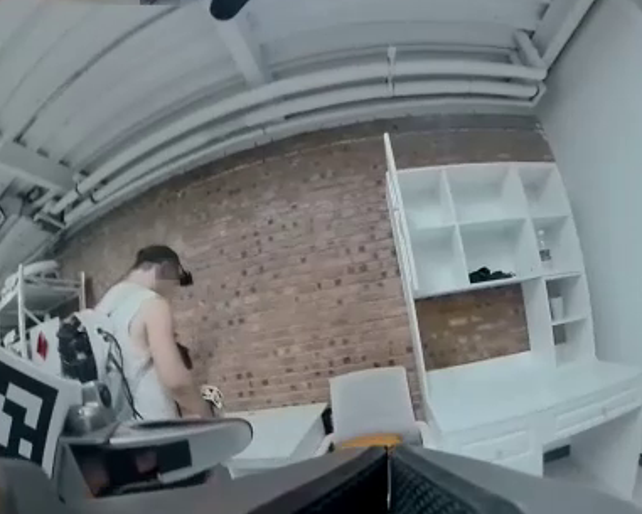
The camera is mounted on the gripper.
Operator: I'm trying to tell which is farther from the camera, the spot at (504, 332) or the spot at (486, 122).
Robot: The spot at (486, 122).
Operator: The spot at (366, 112) or the spot at (462, 191), farther from camera?
Robot: The spot at (366, 112).
Operator: How far does the tall white shelf cabinet seen at (484, 240) lie from the point of view of this shot?
Robot: 1.32 m.
Operator: What is the depth value of the spot at (280, 374)?
Robot: 1.49 m.
Operator: Estimate the camera's range to the spot at (440, 140).
Robot: 1.63 m.
